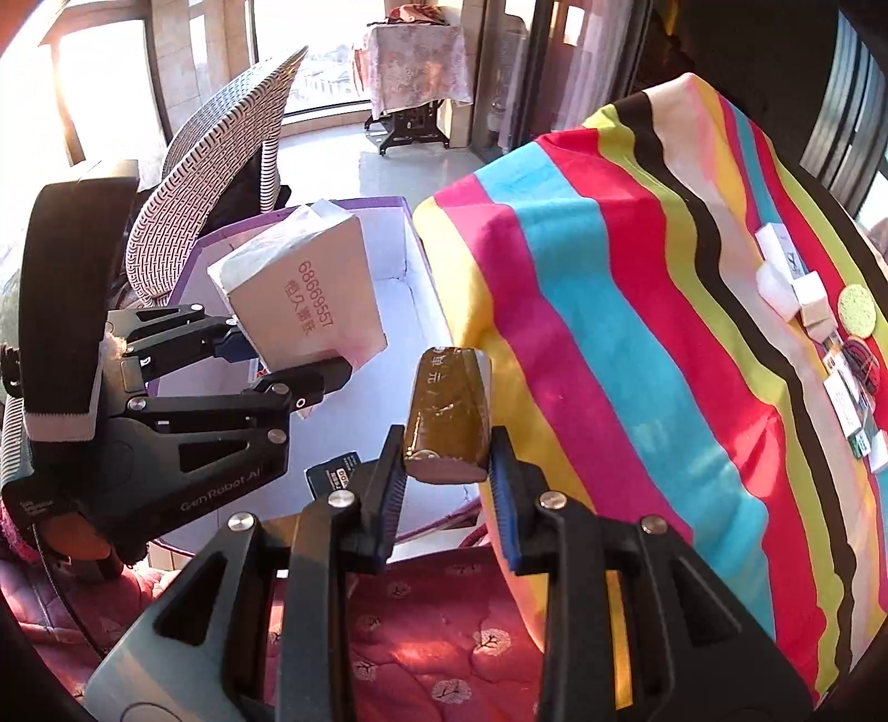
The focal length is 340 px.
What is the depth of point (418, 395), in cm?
11.6
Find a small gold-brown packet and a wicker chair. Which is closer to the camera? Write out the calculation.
Small gold-brown packet: at (450, 411), depth ~ 10.9 cm
Wicker chair: at (222, 156), depth ~ 31.9 cm
Depths: 10.9 < 31.9
Closer: small gold-brown packet
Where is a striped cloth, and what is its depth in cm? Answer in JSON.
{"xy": [639, 311], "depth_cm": 21.0}
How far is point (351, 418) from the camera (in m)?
0.30
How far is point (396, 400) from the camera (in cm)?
31.7
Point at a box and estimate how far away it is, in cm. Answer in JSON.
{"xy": [400, 261], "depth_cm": 38.9}
